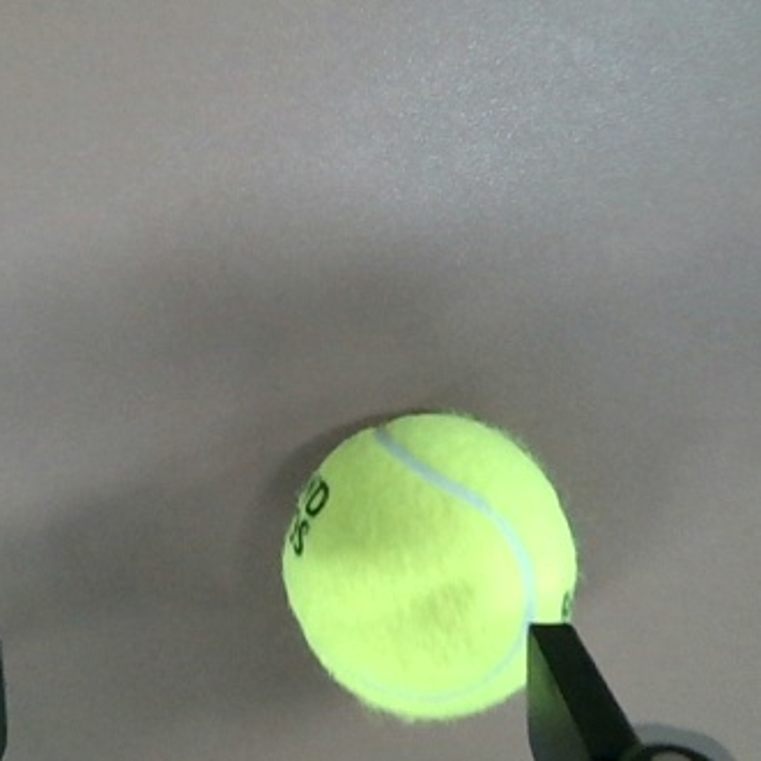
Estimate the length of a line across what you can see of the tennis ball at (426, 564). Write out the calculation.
Physical size ≈ 6.7 cm
Edge pixels: (345, 687), (511, 439)
Size in the image = sqrt((511 - 345)^2 + (687 - 439)^2) = 298 px
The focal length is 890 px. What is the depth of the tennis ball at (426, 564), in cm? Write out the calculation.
Distance = focal length * physical size / size in the image = 890 * 6.7 / 298 = 20.0 cm
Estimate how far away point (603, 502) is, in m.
0.24
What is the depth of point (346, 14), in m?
0.23
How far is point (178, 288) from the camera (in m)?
0.24
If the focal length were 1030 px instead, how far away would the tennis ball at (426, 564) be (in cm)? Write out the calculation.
Distance = focal length * physical size / size in the image = 1030 * 6.7 / 298 = 23.2 cm
